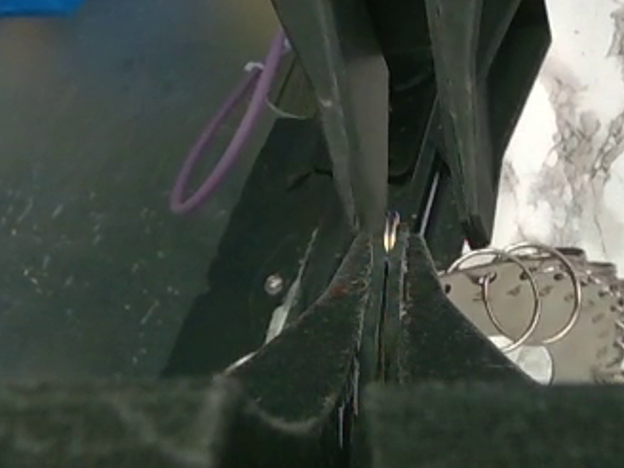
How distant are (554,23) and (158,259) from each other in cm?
32.7

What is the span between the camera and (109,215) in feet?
1.778

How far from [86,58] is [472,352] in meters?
0.630

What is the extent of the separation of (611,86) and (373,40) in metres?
0.331

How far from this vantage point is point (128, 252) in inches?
20.38

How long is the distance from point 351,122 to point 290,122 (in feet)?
1.226

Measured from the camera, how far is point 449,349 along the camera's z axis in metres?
0.090

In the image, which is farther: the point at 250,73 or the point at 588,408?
the point at 250,73

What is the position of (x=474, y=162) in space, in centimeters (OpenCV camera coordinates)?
(3.7, -1.6, 16.5)

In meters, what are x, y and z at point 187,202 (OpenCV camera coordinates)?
(-0.082, -0.022, 0.523)

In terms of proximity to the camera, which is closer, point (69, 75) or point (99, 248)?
point (99, 248)

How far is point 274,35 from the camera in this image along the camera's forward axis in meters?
0.603

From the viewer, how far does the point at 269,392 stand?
0.079 meters

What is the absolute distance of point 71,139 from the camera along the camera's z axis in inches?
23.65

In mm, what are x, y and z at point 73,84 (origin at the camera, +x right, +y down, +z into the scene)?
(-196, -125, 642)

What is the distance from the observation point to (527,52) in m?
0.203

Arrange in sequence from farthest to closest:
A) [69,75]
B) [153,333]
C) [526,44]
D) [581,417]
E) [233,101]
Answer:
[69,75]
[233,101]
[153,333]
[526,44]
[581,417]

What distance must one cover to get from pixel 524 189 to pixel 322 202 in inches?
5.12

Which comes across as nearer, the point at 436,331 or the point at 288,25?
the point at 436,331

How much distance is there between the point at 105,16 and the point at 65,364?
0.347m

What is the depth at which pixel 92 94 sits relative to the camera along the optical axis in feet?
2.059

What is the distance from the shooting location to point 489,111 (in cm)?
19.1

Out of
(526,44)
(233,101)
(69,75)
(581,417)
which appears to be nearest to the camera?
(581,417)
